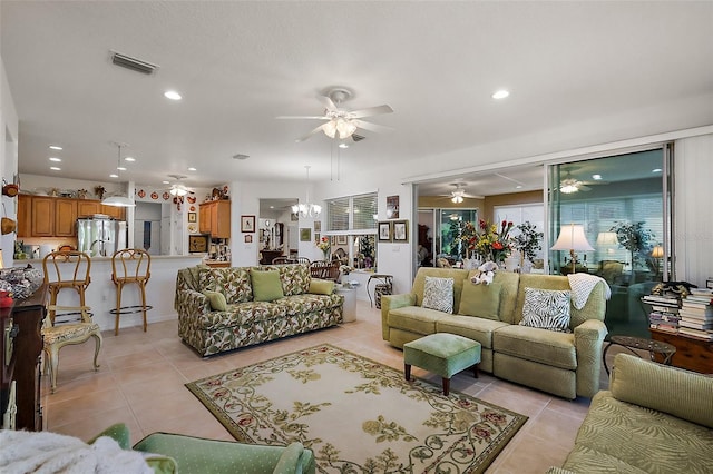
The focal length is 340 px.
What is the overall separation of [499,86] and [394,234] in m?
3.55

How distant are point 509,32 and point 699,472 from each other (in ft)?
8.22

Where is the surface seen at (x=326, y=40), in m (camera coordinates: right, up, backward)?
(-0.21, 1.38, -2.35)

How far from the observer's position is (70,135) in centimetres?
448

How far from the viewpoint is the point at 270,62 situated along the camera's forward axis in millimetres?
2650

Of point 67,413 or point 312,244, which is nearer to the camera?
point 67,413

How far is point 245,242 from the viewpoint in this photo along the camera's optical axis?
26.8 ft

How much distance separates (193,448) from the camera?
1.29m

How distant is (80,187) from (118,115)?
17.6 feet

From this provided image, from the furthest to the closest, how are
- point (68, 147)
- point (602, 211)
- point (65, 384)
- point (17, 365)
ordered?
1. point (68, 147)
2. point (602, 211)
3. point (65, 384)
4. point (17, 365)

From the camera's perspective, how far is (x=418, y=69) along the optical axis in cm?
275

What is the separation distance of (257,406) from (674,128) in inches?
187

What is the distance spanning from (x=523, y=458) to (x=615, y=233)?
3.13 m

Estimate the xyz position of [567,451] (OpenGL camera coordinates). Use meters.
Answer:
(1.29, -1.31, -2.05)

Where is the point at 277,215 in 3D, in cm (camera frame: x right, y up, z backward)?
(-275, 76, -1173)

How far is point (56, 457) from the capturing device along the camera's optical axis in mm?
637

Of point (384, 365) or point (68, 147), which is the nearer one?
point (384, 365)

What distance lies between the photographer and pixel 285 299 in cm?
455

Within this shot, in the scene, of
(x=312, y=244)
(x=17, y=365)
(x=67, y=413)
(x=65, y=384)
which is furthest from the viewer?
(x=312, y=244)

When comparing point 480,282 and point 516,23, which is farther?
point 480,282

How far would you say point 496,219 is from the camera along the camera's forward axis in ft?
29.7

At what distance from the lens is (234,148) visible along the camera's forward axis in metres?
5.17

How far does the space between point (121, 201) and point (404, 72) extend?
480 cm
